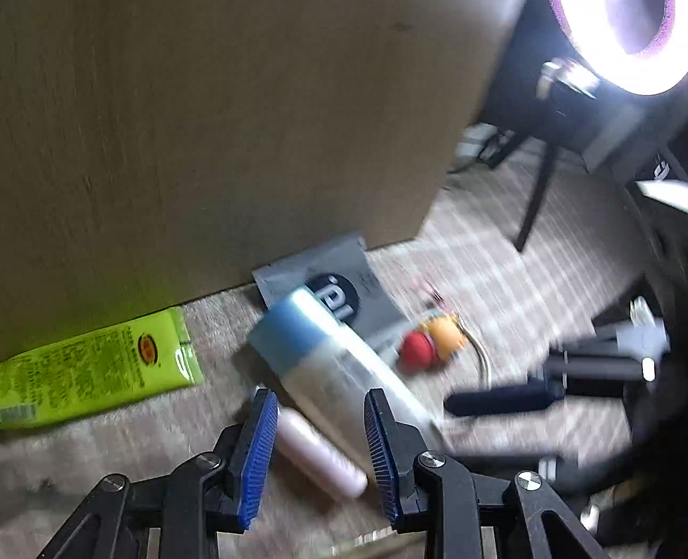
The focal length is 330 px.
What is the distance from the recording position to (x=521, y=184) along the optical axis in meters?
0.425

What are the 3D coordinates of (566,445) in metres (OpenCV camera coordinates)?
(0.198, 0.136, 0.208)

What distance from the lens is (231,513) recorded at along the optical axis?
2.19 inches

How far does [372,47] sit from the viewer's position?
10.7 centimetres

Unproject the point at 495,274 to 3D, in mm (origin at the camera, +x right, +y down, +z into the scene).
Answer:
(138, -6, 276)

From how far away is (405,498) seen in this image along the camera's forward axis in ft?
0.206

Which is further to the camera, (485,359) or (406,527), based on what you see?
(485,359)

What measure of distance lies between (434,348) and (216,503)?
0.161 meters

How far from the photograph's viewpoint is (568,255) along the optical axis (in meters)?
0.370

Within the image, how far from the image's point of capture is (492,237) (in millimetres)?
305

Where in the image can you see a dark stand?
(551, 162)

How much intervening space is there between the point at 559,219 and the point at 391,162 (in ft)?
1.314

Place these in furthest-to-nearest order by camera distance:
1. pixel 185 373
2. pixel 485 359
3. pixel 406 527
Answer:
pixel 485 359
pixel 185 373
pixel 406 527

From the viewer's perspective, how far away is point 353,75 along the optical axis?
116mm

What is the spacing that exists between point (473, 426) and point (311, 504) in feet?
0.382

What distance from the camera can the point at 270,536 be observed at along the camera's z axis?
0.118 meters

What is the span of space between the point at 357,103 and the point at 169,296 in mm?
136

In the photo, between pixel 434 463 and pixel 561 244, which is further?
pixel 561 244
